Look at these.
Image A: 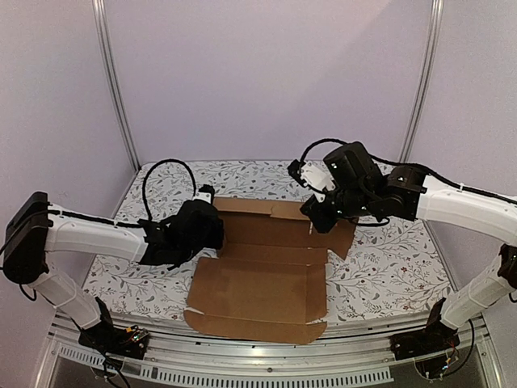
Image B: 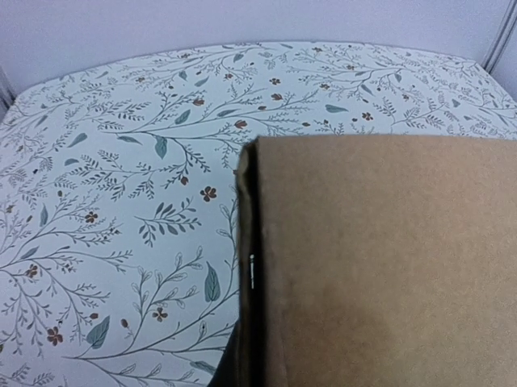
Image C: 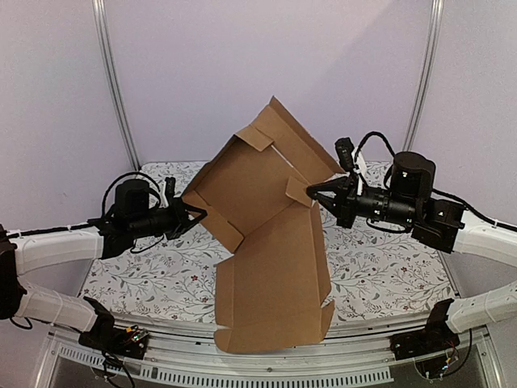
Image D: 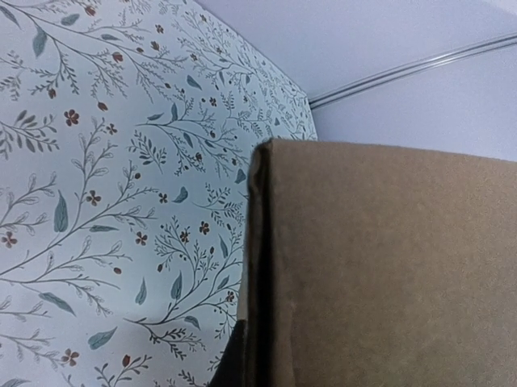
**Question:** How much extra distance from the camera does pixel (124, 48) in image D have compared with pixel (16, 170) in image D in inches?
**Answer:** 5

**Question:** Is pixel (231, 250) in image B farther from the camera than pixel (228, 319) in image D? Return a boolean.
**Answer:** false

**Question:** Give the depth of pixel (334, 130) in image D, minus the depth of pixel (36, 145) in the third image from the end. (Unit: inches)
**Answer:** 22

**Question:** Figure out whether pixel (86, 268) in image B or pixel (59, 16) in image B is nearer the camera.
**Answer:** pixel (86, 268) in image B

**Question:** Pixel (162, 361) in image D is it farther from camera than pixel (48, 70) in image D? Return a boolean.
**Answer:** true

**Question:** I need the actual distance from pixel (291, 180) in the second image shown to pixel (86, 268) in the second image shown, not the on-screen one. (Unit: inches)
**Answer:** 10

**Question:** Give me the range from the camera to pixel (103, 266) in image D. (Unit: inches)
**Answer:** 8

